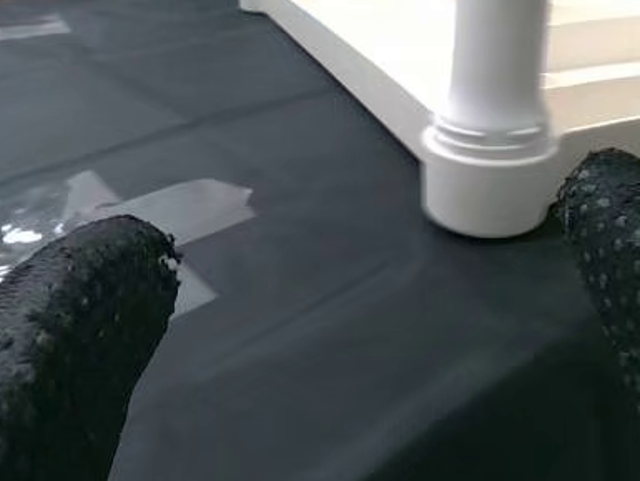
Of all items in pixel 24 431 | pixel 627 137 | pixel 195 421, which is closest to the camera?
pixel 24 431

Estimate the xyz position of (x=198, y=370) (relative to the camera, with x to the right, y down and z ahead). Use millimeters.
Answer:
(-38, 40, 217)

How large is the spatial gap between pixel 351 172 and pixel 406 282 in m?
0.099

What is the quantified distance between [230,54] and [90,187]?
0.765ft

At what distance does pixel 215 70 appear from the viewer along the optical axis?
494 mm

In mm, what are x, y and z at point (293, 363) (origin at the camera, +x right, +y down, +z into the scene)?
(-8, 38, 218)

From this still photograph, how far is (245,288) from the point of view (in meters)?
0.254

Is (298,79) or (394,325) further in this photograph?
(298,79)

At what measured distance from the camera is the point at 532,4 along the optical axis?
23.8 cm

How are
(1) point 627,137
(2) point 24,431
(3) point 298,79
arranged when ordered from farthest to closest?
(3) point 298,79, (1) point 627,137, (2) point 24,431

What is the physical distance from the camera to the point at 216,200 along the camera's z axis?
31.8 centimetres

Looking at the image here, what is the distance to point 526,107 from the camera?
0.846 ft

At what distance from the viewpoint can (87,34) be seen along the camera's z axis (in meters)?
0.615

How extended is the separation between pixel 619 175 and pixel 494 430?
0.426ft

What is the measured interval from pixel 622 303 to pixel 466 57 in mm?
191

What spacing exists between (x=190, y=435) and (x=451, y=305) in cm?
9.8

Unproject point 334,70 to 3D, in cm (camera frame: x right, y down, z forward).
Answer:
(1.1, -11.7, 45.2)

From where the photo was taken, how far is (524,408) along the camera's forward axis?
0.209 metres

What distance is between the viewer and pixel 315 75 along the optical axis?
1.554 feet

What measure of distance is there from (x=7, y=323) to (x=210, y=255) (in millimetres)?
206

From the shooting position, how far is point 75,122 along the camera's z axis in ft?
1.379

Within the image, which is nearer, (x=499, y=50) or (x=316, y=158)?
(x=499, y=50)

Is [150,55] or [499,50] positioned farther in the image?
[150,55]
